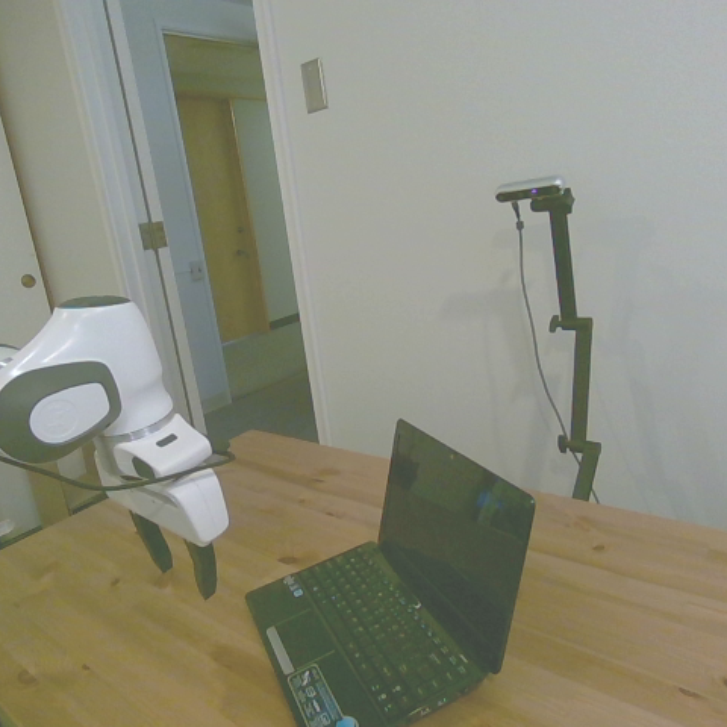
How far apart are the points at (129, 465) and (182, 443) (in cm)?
5.6
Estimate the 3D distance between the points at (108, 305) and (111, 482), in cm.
23.9
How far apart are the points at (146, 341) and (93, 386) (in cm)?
7.7
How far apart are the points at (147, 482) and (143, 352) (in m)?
0.132
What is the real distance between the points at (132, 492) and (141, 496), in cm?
2.0
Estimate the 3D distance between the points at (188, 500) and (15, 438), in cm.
16.4
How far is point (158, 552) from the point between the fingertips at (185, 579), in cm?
4.8
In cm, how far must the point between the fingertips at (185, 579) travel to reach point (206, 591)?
4.9
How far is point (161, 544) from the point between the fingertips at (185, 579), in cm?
5.2
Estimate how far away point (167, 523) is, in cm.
63.6
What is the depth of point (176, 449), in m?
0.592
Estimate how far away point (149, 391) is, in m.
0.599
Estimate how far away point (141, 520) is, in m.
0.700
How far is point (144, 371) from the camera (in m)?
0.589
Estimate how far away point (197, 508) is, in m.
0.589
